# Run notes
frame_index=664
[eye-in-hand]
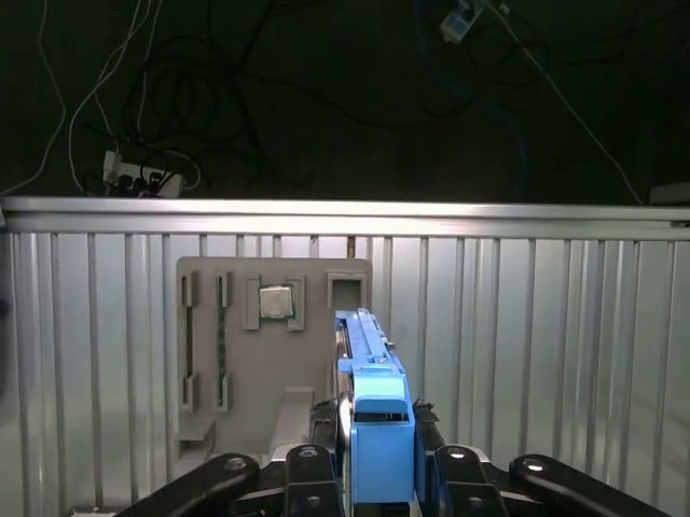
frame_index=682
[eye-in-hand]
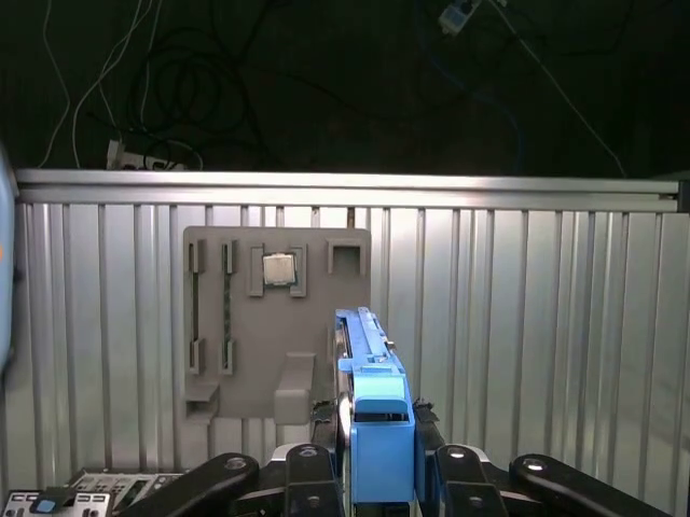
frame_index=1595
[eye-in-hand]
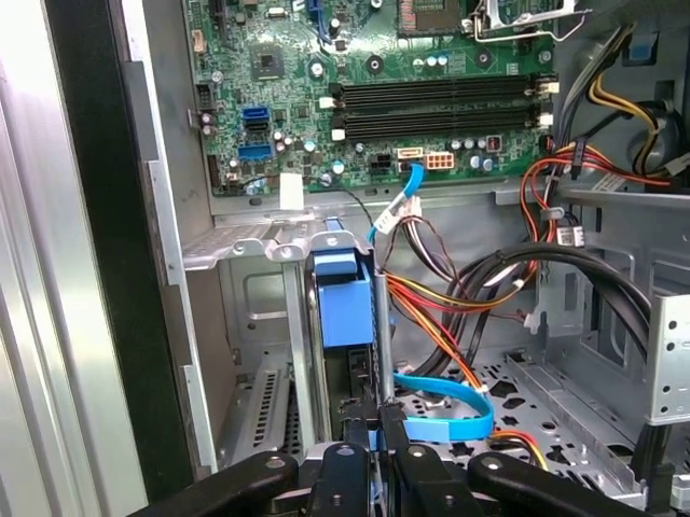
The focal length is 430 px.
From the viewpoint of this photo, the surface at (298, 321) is 18 cm away.
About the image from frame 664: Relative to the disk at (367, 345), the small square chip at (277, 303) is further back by 25 cm.
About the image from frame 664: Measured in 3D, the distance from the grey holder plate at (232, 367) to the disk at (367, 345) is 31 cm.
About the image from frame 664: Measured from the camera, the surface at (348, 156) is 126 cm away.
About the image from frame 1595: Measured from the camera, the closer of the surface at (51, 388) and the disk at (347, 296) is the disk at (347, 296).
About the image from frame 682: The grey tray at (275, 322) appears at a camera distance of 48 cm.
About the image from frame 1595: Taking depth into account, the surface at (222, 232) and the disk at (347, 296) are 13 cm apart.
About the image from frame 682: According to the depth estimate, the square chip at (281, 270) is 46 cm from the camera.
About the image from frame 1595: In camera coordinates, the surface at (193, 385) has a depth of 16 cm.
